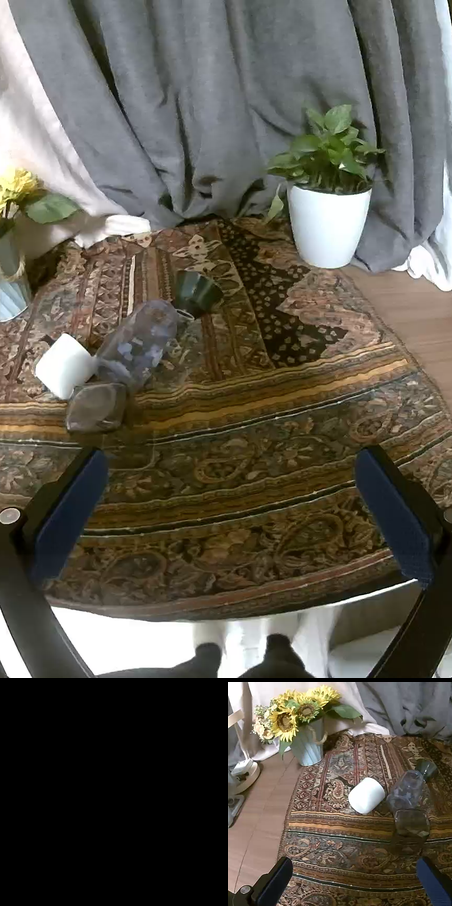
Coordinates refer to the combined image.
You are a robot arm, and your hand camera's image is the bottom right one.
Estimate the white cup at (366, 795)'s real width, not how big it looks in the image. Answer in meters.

roughly 0.083 meters

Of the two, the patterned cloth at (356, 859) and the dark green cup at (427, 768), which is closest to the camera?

The patterned cloth, I think.

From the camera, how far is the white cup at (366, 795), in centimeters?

Depth: 32.6 centimeters.

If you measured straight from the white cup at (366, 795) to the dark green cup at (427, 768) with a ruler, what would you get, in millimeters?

~208 millimeters

